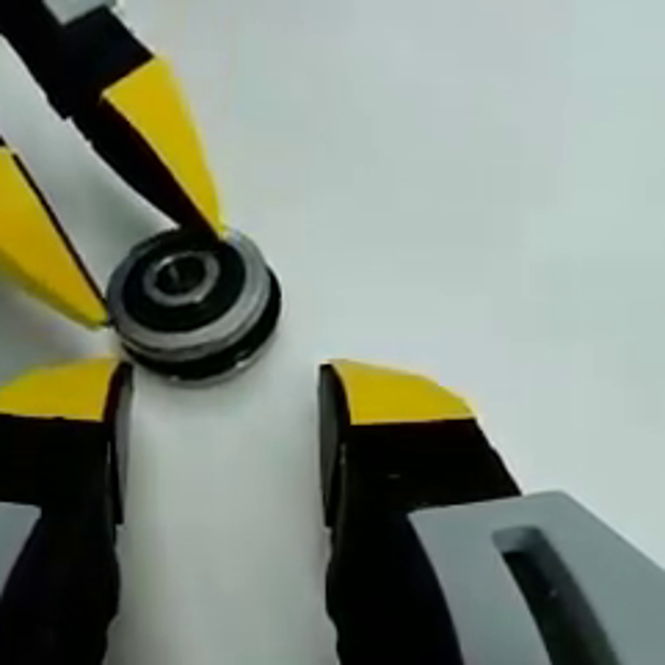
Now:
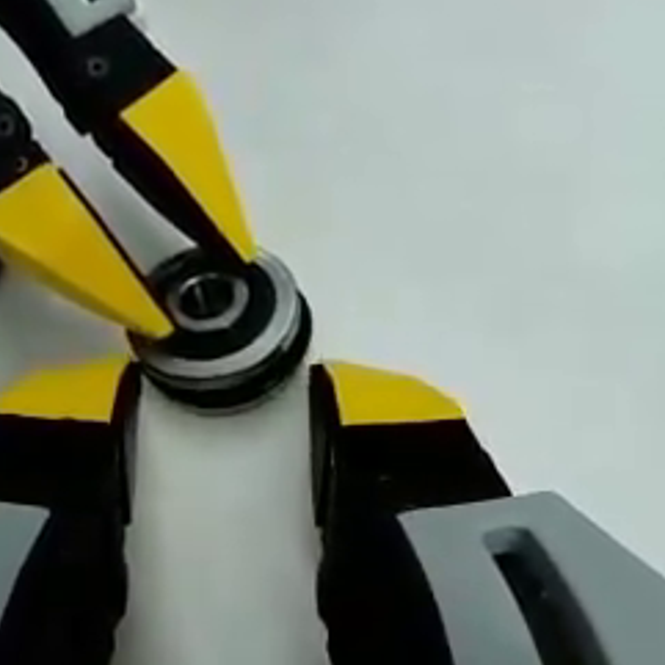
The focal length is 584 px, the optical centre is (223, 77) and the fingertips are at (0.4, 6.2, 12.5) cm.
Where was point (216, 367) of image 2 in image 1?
[189, 339]
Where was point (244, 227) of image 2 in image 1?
[216, 206]
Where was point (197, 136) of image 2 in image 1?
[173, 119]
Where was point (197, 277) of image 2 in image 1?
[172, 256]
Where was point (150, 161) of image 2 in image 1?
[133, 142]
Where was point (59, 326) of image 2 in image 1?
[45, 313]
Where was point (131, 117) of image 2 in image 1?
[113, 99]
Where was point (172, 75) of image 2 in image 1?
[149, 62]
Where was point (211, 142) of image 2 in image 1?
[186, 124]
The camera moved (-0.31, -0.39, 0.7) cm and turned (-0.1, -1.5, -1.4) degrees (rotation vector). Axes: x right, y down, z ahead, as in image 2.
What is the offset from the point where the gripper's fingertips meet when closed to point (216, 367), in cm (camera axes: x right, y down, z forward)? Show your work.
Same point in image 1: (189, 339)
Lens distortion: too large to triangulate
Estimated depth ≈ 11.4 cm
Right of the camera ≈ -0.1 cm
Down from the camera ≈ 6.2 cm
Offset = (right, down, depth) - fingertips = (-0.1, 6.2, 11.4) - (0.4, 6.2, 12.5) = (-0.5, 0.0, -1.1) cm
Would closing now pinch that exact spot? yes
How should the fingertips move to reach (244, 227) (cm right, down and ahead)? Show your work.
Same point in image 1: (216, 206)
Lens distortion: small
With the camera's turn undone = (216, 206) rotated by (0.1, 1.5, 1.4) degrees = (228, 205)
Disparity in y = 205 - 227 = -22 px
Pixels from centre = 205 - 77 = 128 px
Depth = (focal length * move down - pixels from centre * move ahead) / disparity = (584 * (-0.39) - 128 * 0.7) / (-22) = (-227.76 - 89.6) / (-22) = -317.36 / (-22) = 14.4 cm
Right of the camera = (x - centre x) * depth / focal length = (244 - 223) * 14.4 / 584 = 0.5 cm
Down from the camera = (y - centre y) * depth / focal length = (227 - 77) * 14.4 / 584 = 3.7 cm
Offset = (right, down, depth) - fingertips = (0.5, 3.7, 14.4) - (0.4, 6.2, 12.5) = (0.1, -2.5, 1.9) cm
Would closing now pinch that exact spot? no
